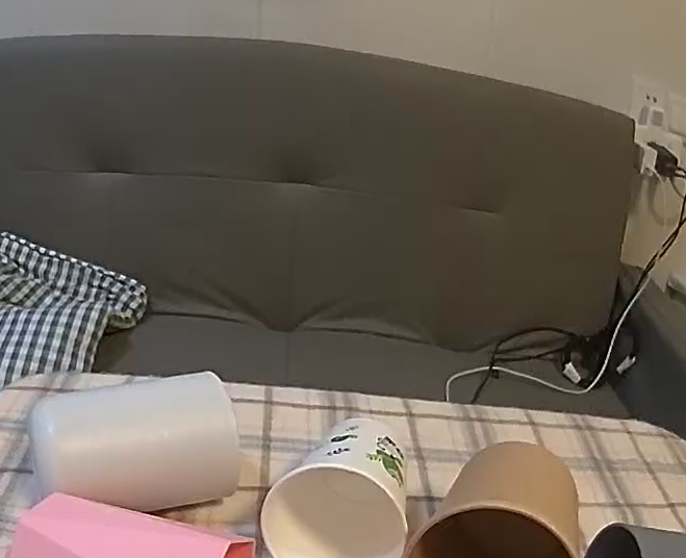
* **the spot at pixel (113, 281) camera distance:** 95.4 cm
* **measured depth of the spot at pixel (179, 60):** 94.3 cm
* **the spot at pixel (206, 143) or the spot at pixel (634, 104) nearer camera:** The spot at pixel (206, 143)
* **depth reading for the spot at pixel (101, 301):** 88.8 cm
* **lens-to-spot at pixel (557, 107) distance:** 101.4 cm
* **distance from the spot at pixel (113, 281) to the spot at pixel (557, 107):** 78.0 cm
* **point-to-point distance the spot at pixel (634, 104)–the spot at pixel (179, 60):** 82.6 cm
* **depth reading for the spot at pixel (14, 51):** 90.8 cm
